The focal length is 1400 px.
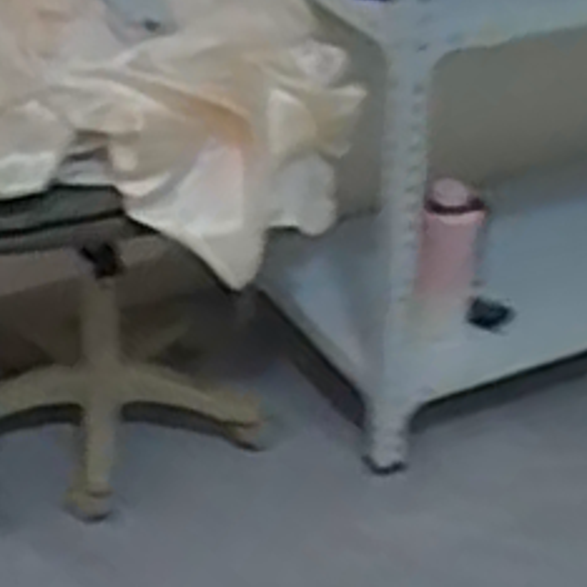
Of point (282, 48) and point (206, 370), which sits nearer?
point (282, 48)

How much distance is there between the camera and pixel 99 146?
1.497 meters

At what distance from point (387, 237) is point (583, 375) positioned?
0.561 m

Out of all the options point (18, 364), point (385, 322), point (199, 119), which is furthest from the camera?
point (18, 364)

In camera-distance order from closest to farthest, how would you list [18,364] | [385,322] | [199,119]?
[199,119] < [385,322] < [18,364]

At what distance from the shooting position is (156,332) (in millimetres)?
1869

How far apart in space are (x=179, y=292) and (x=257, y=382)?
182 mm

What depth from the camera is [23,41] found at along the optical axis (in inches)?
60.13

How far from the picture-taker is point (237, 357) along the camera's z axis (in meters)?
1.992

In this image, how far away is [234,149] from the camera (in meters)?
1.503

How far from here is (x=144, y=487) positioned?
1.878 metres

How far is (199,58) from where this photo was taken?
1519 millimetres

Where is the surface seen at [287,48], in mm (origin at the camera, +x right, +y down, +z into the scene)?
(-7, -274, 1588)

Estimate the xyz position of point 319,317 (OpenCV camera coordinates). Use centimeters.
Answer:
(3.4, 3.2, 184.6)

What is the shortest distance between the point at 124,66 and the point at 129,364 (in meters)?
0.526

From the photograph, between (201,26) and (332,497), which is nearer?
(201,26)

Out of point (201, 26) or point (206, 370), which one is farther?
point (206, 370)

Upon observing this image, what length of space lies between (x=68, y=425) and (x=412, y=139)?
590 millimetres

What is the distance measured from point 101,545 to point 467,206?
0.625 metres

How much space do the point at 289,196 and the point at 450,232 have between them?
27.2 centimetres

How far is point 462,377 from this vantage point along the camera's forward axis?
75.97 inches

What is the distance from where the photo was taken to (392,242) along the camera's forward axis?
1.668 m

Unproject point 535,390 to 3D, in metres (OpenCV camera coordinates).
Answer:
(0.348, 0.139, 2.027)
